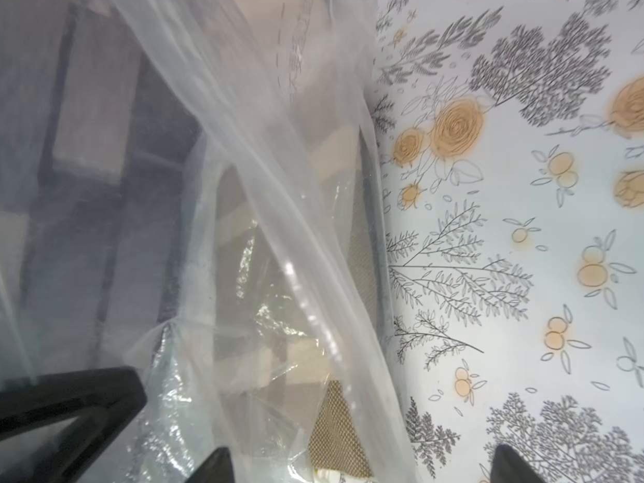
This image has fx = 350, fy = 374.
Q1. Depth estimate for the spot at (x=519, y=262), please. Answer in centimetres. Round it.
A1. 19 centimetres

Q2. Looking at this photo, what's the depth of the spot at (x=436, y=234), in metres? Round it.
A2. 0.24 metres

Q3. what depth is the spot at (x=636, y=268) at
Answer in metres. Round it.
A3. 0.15 metres

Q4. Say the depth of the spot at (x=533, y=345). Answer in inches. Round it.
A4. 7 inches

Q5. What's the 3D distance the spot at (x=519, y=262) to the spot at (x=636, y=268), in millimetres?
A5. 54 millimetres

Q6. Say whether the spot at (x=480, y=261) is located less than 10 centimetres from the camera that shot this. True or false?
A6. false

